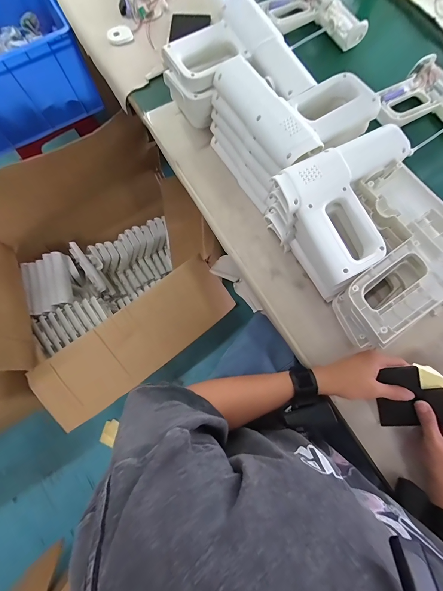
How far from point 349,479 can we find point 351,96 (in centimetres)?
54.8

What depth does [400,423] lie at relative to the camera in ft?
1.375

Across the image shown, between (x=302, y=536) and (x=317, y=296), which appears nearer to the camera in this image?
(x=302, y=536)

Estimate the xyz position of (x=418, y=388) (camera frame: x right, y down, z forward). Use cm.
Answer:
(29.1, 13.7, 39.5)

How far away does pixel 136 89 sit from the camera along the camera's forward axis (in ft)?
1.914

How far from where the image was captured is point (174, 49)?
43.3 centimetres

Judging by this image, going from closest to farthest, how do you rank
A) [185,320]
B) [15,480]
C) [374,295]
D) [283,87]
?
[283,87] < [374,295] < [185,320] < [15,480]

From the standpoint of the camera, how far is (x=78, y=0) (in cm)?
63.9

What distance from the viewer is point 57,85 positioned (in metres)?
0.778

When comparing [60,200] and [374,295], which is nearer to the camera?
[374,295]

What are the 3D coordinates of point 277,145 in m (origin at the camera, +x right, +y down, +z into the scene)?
(0.084, -0.224, 0.399)

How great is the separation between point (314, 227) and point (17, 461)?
1.661m

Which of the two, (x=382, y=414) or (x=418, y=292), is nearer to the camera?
(x=418, y=292)

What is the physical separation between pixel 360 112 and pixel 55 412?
1.035 meters

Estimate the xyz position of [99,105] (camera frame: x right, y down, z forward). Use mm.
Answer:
(-403, -627, 885)

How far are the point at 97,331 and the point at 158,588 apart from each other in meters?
0.769

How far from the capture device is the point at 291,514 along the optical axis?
16.0 cm

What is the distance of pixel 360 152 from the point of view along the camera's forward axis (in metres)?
0.384

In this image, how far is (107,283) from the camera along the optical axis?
3.637ft

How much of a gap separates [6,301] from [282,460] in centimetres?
84.0

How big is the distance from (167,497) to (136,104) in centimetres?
69.8

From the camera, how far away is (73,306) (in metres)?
0.971

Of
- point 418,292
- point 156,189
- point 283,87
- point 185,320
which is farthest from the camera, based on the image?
point 156,189
